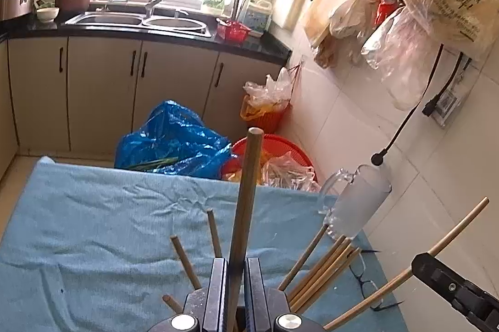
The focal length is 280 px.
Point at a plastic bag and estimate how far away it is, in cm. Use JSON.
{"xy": [173, 141], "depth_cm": 83.8}
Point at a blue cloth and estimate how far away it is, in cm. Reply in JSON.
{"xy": [86, 263], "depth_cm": 35.6}
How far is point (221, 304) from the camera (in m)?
0.092
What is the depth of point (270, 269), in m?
0.452
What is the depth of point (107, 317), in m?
0.312
